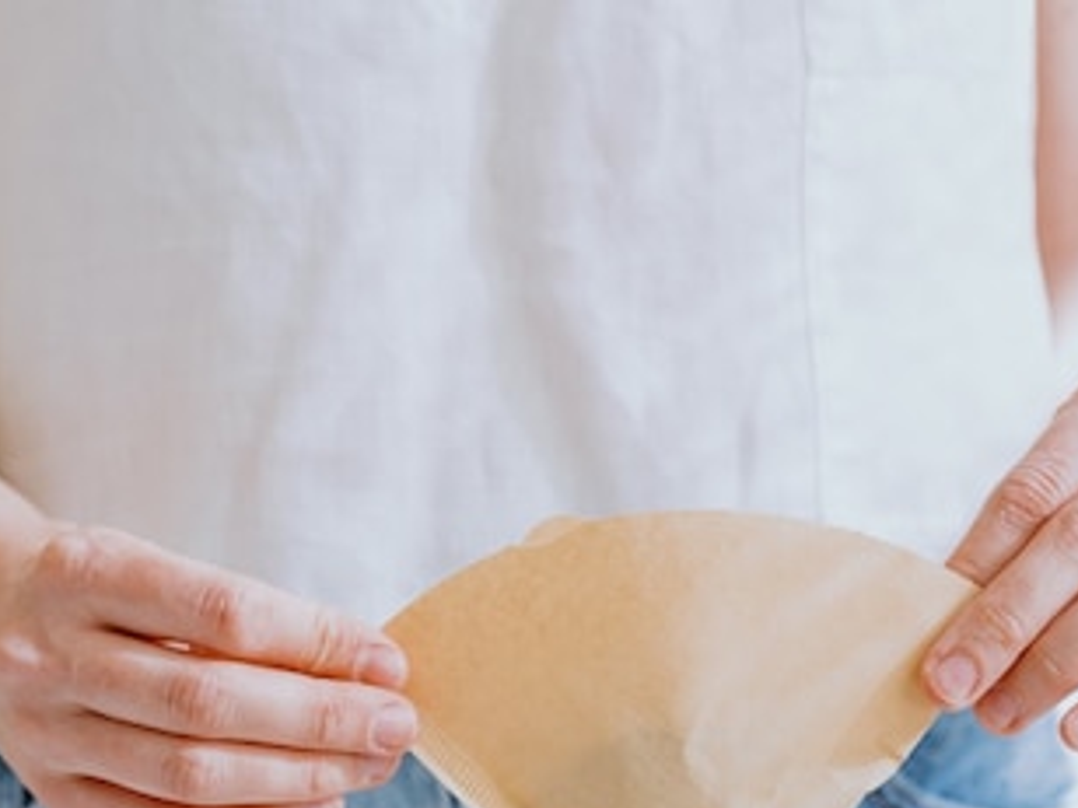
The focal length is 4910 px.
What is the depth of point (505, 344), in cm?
153.1
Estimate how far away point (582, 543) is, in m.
1.349
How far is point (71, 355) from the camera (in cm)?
154.9
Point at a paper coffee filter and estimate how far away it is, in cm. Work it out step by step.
Location: (677, 701)
Endpoints: (425, 729), (915, 666)
Size in pixels = sqrt((915 - 425)**2 + (729 - 666)**2) = 494 px
Real size ~ 13.6 cm
Distance = focal length * real size / size in pixels = 4910 * 13.6 / 494 = 135.2 cm
